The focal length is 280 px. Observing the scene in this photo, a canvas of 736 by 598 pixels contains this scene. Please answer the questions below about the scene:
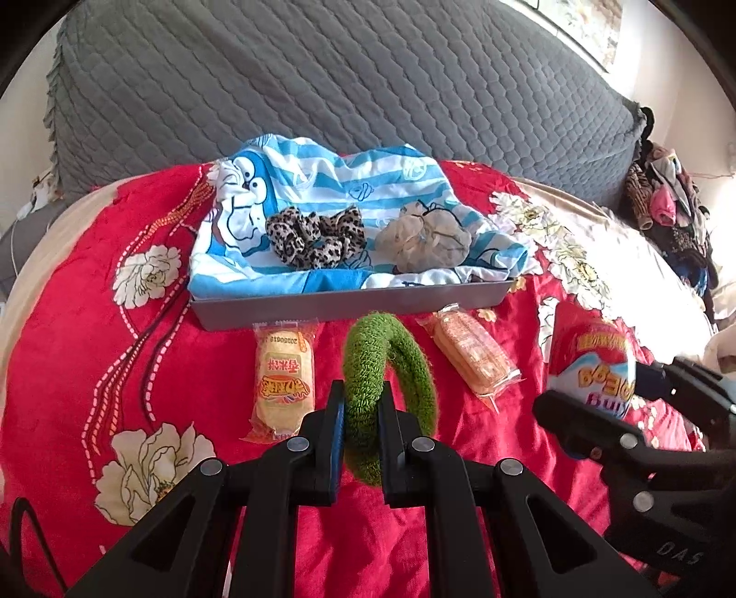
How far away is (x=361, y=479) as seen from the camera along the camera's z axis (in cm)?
10.6

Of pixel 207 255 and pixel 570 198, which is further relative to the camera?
pixel 570 198

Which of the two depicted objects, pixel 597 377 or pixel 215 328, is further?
pixel 215 328

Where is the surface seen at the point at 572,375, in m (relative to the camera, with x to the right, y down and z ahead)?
(0.087, 0.025, 0.094)

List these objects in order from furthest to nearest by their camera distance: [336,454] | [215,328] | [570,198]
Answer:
[570,198], [215,328], [336,454]

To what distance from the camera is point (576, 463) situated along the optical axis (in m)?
0.165

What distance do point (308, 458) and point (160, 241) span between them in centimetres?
32.2

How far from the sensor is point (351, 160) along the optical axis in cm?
34.8

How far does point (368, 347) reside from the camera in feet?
0.398

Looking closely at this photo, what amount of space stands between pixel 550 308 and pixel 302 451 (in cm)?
30.2

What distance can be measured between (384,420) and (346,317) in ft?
0.522

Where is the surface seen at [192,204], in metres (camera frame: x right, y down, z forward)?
(-0.238, -0.154, 0.320)

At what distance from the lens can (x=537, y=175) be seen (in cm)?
69.9

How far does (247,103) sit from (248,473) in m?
0.622

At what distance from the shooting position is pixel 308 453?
75 mm

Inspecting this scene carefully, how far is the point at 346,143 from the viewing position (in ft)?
1.764

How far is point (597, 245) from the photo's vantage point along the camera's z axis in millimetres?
492

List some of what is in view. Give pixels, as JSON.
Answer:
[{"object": "fuzzy green loop hair tie", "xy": [368, 387]}]
